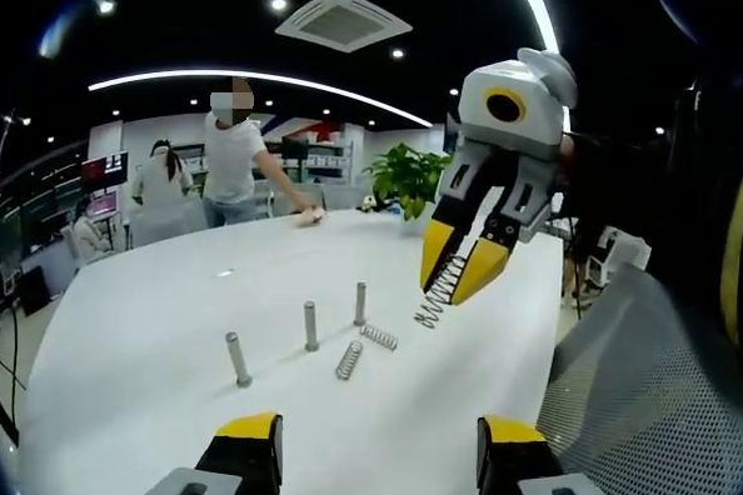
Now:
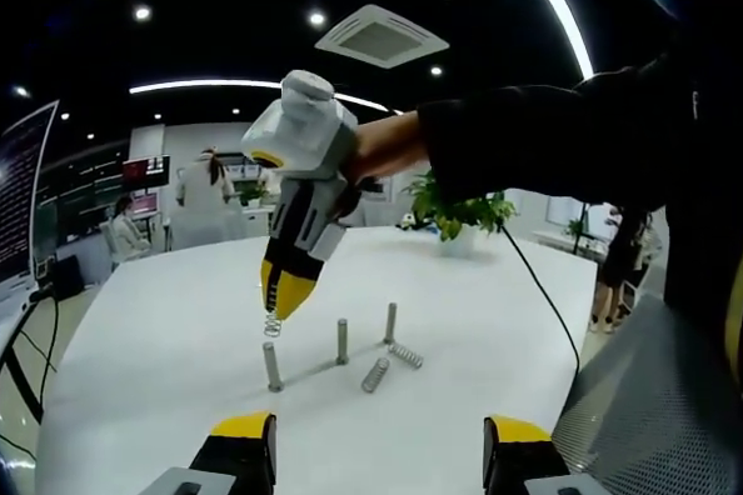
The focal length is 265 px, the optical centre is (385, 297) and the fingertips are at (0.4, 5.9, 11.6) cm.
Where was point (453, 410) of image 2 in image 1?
[434, 393]
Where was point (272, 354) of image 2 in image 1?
[236, 345]
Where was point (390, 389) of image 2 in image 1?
[366, 374]
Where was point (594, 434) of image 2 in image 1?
[578, 411]
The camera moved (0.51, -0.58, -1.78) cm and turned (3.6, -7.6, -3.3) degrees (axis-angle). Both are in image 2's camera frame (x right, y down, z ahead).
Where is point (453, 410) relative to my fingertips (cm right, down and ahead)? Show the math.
Same point in image 1: (434, 393)
Lens distortion: too large to triangulate
Estimated depth ≈ 25.5 cm
Right of the camera ≈ 7.1 cm
Down from the camera ≈ 12.0 cm
From the fingertips = (right, down, depth) − fingertips = (7.1, 12.0, 25.5) − (0.4, 5.9, 11.6) = (6.7, 6.1, 13.9) cm
Would closing now pinch that exact spot? no
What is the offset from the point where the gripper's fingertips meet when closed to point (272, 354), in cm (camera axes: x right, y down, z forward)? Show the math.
Same point in image 1: (236, 345)
Lens distortion: too large to triangulate
Estimated depth ≈ 24.1 cm
Right of the camera ≈ -11.2 cm
Down from the camera ≈ 5.6 cm
From the fingertips = (right, down, depth) − fingertips = (-11.2, 5.6, 24.1) − (0.4, 5.9, 11.6) = (-11.6, -0.3, 12.5) cm
Would closing now pinch that exact spot? no
